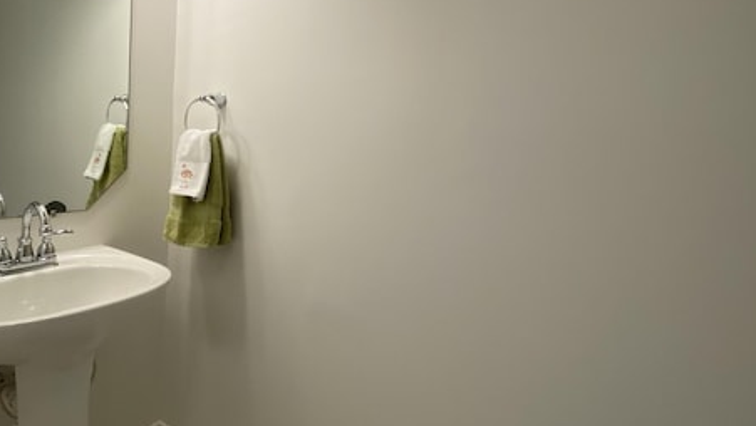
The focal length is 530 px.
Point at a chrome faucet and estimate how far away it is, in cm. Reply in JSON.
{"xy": [24, 245], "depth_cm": 119.4}
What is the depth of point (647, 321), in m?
0.870
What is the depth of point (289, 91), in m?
1.258
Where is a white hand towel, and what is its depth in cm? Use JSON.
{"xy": [191, 165], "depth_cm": 133.0}
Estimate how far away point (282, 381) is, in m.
1.290
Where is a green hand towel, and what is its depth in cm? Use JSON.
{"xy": [203, 212], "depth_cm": 133.0}
